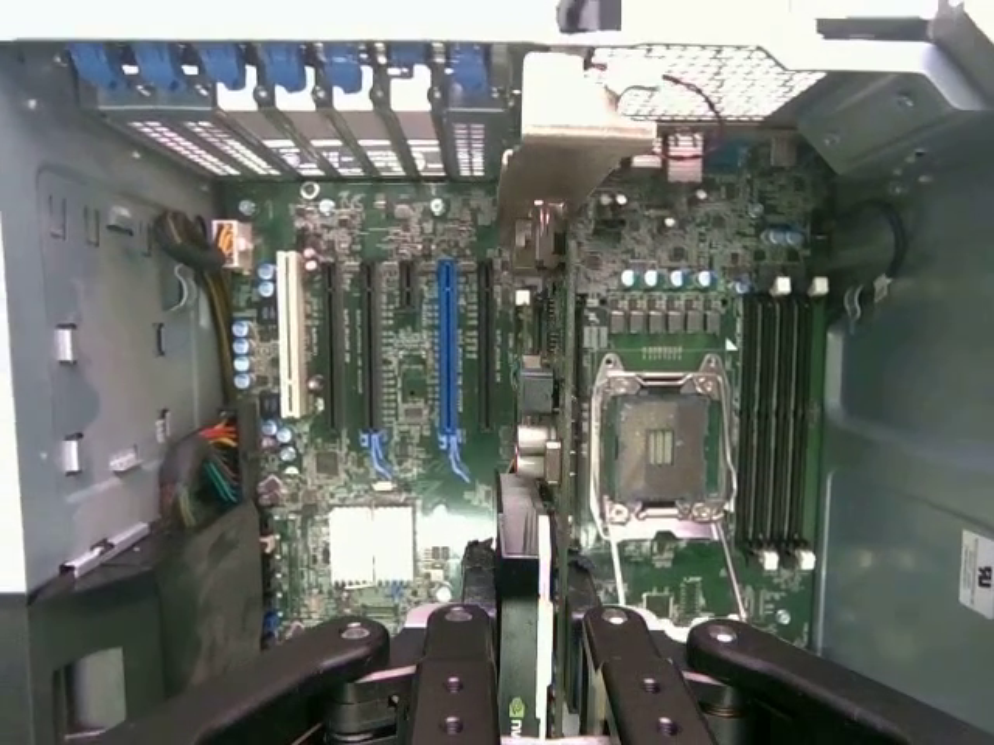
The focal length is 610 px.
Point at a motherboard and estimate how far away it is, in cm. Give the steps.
Position in the image: (395, 342)
Endpoints: (236, 386), (818, 393)
Size in the image = √((818 − 236)² + (393 − 386)²) = 582 px
Real size ≈ 31.5 cm
Depth = focal length × real size / size in the image = 610 × 31.5 / 582 = 33.0 cm
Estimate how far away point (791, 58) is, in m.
0.189
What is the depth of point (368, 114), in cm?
22.4
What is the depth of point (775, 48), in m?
0.181
